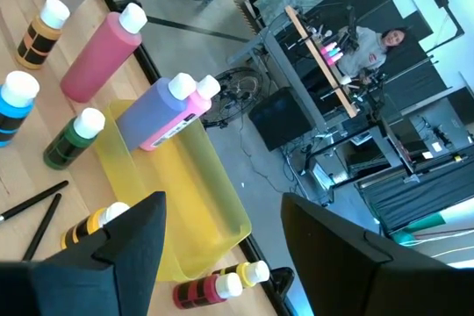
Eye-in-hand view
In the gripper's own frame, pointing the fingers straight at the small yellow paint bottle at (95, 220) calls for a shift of 0.114 m left and 0.101 m down.
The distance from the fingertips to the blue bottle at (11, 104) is 0.252 m.
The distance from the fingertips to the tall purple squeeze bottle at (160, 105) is 0.259 m.
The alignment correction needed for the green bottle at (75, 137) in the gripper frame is 0.145 m left and 0.033 m down.
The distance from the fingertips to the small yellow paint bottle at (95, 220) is 0.208 m.
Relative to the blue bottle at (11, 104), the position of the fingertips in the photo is lower.
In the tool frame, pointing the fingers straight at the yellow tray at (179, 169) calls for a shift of 0.049 m left and 0.149 m down.
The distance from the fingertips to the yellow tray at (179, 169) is 0.409 m.
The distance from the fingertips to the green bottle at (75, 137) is 0.247 m.
